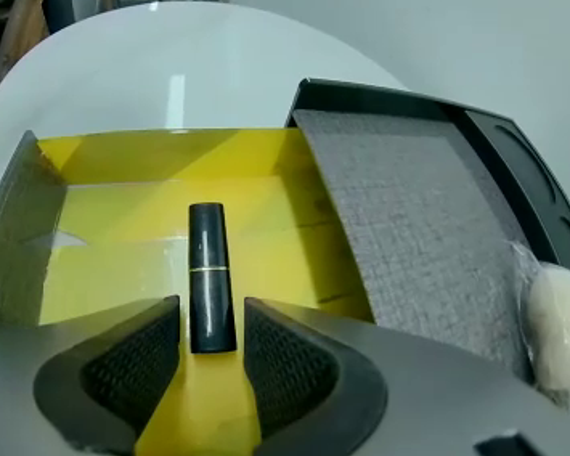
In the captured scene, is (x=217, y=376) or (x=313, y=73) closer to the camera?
(x=217, y=376)

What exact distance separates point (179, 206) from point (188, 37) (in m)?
0.28

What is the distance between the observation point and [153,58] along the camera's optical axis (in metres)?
0.21

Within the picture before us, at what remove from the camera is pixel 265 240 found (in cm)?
14.8

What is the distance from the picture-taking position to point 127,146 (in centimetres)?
10.9

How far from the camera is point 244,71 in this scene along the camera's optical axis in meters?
0.24

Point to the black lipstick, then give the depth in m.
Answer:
(211, 260), 0.122 m

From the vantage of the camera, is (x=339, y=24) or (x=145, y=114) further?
(x=339, y=24)

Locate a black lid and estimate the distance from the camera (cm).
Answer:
(424, 209), 11.8 cm

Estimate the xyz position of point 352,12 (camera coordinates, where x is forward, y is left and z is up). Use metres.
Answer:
(0.464, -0.200, 0.505)

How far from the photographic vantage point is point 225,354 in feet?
0.38

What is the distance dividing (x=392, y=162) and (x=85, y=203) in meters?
0.18

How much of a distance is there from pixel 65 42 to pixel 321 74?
0.38 metres

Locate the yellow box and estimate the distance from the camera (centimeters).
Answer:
(167, 159), 12.7 centimeters

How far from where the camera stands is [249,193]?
0.519 feet

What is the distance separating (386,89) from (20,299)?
0.23m

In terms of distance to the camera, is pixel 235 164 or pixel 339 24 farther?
pixel 339 24

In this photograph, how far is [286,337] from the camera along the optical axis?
0.303 ft

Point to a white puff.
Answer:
(569, 326)

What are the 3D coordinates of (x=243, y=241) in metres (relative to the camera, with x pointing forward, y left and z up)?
(0.143, 0.024, -0.008)

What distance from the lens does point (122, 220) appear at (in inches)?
4.86
